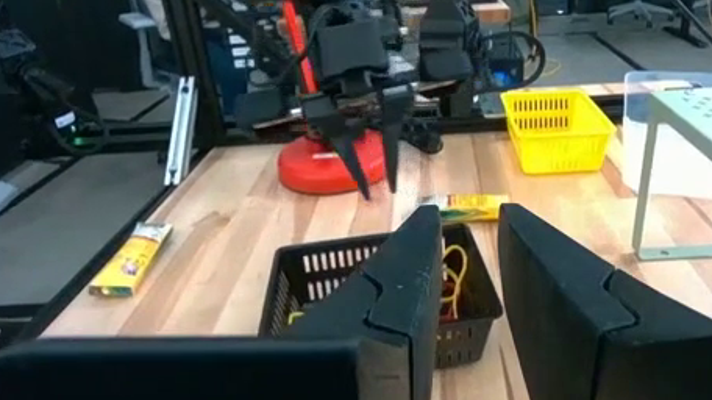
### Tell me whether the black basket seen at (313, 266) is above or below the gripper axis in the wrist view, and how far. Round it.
0.18 m down

